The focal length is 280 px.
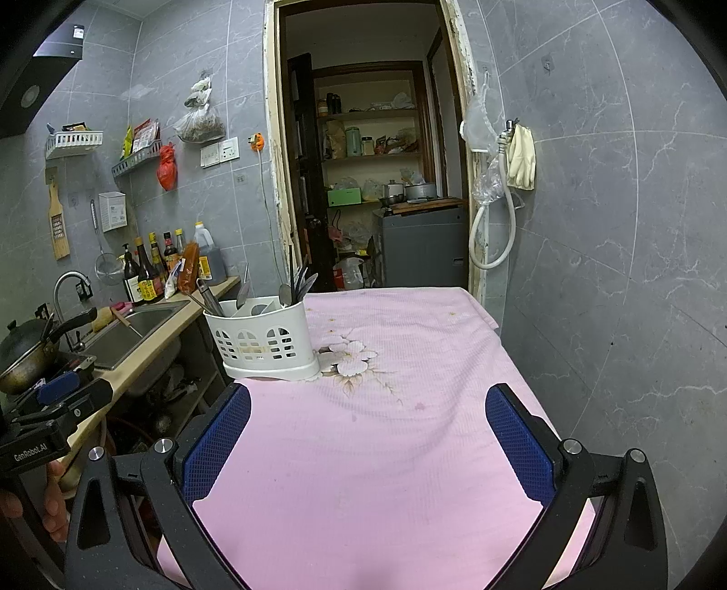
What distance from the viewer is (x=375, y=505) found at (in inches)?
9.19

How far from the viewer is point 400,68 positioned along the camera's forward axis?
1.570 meters

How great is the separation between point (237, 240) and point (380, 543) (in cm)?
104.4

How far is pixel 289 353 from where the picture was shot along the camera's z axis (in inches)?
16.70

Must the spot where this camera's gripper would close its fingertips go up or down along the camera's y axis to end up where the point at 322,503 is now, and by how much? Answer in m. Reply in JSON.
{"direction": "down", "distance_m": 0.171}

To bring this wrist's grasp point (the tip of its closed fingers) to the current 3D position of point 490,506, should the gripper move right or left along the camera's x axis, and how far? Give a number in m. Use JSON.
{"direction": "right", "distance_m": 0.125}

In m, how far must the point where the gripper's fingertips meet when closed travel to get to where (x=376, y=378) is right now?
0.312

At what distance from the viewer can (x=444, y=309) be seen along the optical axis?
24.46 inches

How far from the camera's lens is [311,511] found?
229 mm

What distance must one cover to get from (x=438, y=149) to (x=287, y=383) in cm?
198.7

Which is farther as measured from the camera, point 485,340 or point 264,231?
point 264,231

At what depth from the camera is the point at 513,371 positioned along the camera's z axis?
403mm

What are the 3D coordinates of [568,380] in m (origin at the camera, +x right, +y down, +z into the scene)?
(0.554, 0.202, 0.602)

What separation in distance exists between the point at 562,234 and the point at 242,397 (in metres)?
0.792

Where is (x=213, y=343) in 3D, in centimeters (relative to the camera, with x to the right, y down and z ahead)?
(-63.7, 15.3, 103.6)

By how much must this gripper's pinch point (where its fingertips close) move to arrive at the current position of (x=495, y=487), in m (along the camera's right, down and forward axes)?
(0.137, 0.157, 0.100)

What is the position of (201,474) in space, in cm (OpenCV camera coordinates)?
(-5.0, 5.1, 6.3)

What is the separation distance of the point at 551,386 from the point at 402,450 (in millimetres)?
652

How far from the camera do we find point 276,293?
106.4 cm

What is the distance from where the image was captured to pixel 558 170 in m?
0.547

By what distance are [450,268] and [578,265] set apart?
2.805 ft

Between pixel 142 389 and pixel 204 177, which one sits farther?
pixel 204 177

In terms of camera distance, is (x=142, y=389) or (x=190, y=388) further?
(x=190, y=388)

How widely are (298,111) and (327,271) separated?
110.5 centimetres

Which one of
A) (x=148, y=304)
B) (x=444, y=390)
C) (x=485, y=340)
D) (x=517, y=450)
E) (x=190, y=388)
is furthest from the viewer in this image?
(x=190, y=388)

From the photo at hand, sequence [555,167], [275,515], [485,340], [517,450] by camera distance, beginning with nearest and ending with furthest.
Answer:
[517,450] < [275,515] < [485,340] < [555,167]

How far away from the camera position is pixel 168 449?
0.060 metres
